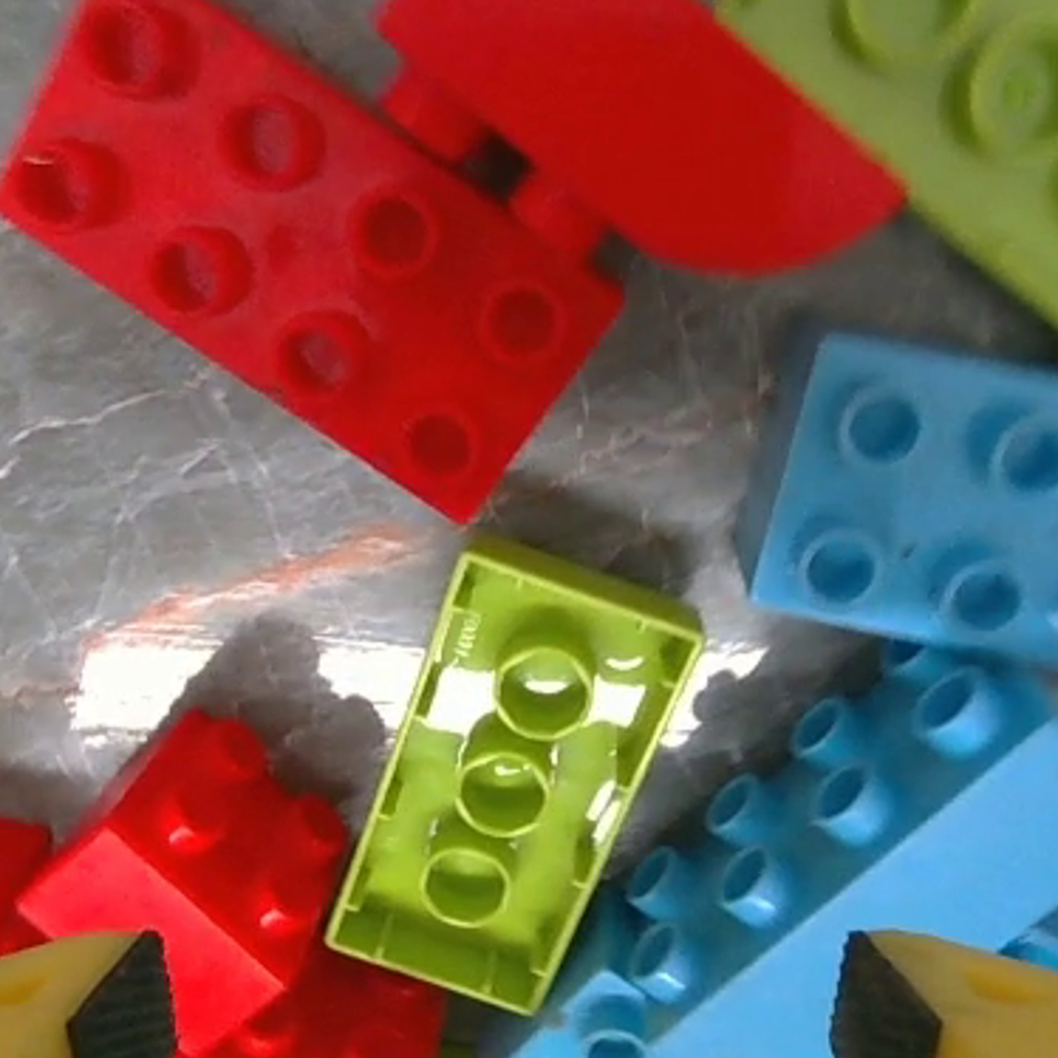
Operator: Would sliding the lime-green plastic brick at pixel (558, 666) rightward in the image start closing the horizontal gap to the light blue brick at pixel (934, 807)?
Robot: yes
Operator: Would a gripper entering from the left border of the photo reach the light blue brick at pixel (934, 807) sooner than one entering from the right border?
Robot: no
